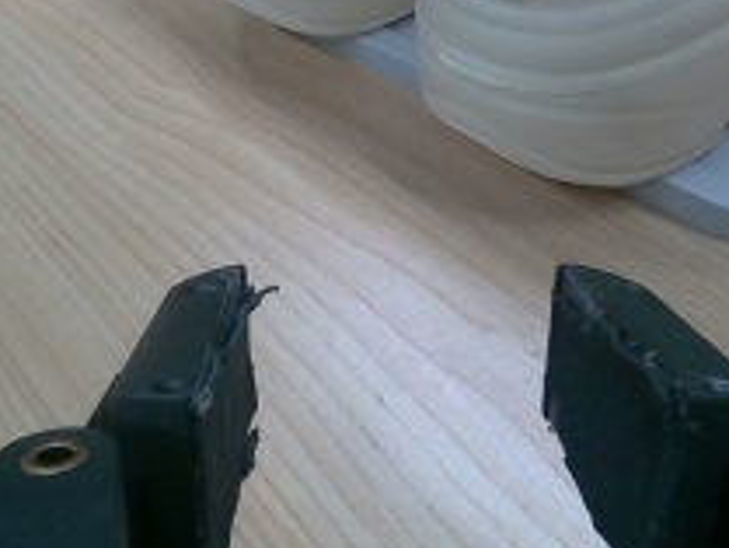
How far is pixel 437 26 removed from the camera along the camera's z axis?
189 mm

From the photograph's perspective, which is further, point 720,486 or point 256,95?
point 256,95

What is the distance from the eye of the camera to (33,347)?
230 mm

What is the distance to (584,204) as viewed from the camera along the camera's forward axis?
21.8 centimetres

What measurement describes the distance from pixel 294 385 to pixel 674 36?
4.92 inches

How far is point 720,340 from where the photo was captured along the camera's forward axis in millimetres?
187

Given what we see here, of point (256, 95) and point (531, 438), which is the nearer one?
point (531, 438)

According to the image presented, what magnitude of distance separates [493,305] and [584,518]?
0.060 meters

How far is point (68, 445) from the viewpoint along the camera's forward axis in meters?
0.070

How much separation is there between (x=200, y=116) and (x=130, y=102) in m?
0.033

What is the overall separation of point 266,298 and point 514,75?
0.094 m

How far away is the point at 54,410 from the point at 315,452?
3.18 inches

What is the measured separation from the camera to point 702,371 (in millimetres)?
75

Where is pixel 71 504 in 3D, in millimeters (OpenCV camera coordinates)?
(-25, 19, 62)

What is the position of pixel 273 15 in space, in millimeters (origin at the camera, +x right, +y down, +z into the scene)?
(-30, -86, 253)

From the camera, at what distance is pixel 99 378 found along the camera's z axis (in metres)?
0.218

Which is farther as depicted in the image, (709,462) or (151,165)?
(151,165)

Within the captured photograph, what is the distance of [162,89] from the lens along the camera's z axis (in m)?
0.285

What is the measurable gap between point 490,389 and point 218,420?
124 mm

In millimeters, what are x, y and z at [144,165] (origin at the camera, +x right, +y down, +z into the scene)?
(-77, -38, 264)

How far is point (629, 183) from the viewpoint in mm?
198

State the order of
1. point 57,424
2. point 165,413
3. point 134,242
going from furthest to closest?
point 134,242
point 57,424
point 165,413

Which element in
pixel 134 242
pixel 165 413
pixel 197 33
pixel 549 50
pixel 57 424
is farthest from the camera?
pixel 197 33
